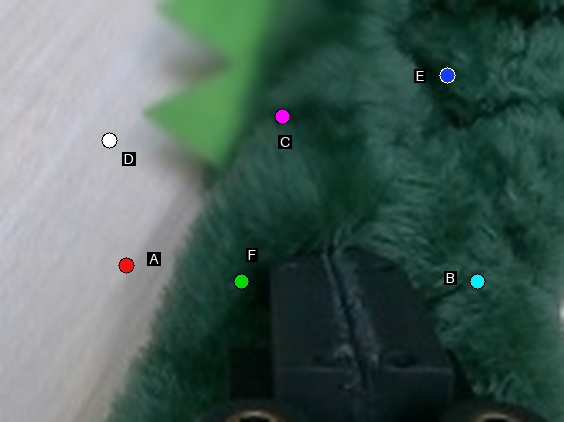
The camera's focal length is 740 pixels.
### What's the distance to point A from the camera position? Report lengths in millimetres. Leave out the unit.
114

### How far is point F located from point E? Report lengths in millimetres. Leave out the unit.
39

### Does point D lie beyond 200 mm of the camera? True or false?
False.

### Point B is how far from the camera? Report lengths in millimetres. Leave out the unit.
93

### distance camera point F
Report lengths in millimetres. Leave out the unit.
92

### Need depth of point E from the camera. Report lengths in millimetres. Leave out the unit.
100

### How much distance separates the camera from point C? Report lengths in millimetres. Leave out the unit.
98

